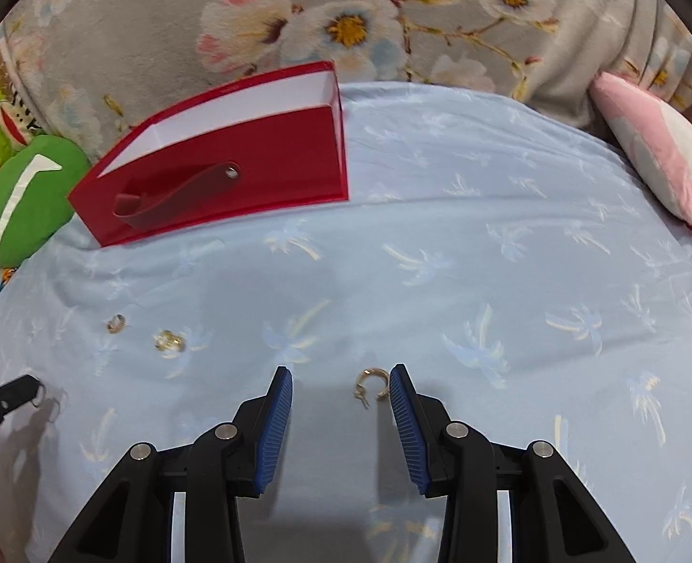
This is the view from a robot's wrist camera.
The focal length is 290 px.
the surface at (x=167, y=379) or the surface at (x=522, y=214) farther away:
The surface at (x=522, y=214).
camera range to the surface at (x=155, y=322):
0.186 m.
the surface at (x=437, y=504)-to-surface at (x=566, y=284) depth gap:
0.077 m.
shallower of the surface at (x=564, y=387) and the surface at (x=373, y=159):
The surface at (x=564, y=387).
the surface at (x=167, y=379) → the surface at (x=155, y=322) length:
0.055 m.
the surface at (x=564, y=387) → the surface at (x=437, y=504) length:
0.093 m.
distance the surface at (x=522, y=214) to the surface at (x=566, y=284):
0.088 m.
